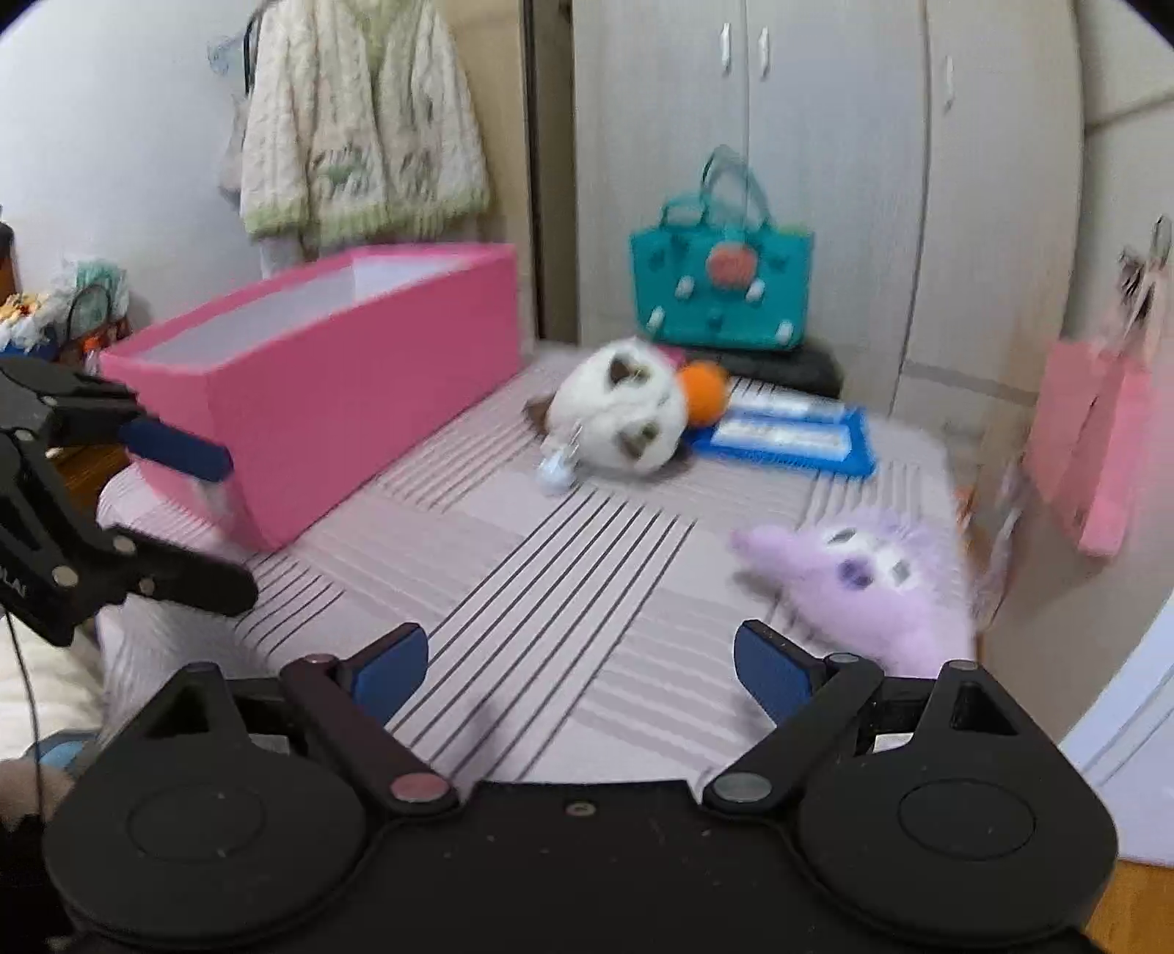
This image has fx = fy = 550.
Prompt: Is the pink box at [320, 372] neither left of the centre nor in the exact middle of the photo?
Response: no

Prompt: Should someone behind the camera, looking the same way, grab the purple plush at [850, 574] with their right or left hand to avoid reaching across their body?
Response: right

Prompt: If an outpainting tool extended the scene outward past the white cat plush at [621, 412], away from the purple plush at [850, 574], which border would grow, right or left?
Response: left

